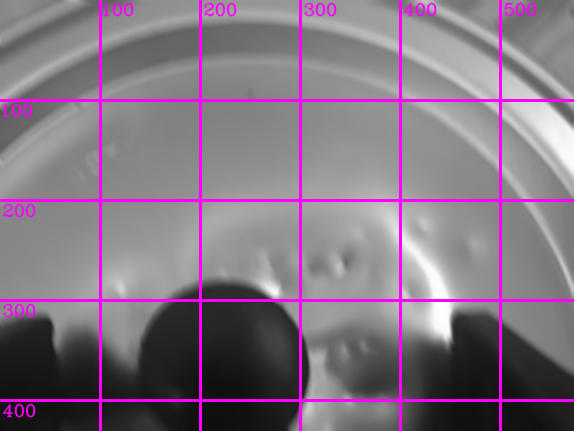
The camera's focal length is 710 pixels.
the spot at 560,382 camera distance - 86 mm
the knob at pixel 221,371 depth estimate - 103 mm
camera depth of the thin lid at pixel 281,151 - 144 mm
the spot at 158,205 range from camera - 142 mm
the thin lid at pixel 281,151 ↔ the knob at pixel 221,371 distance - 55 mm
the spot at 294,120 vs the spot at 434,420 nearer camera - the spot at 434,420
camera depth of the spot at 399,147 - 143 mm
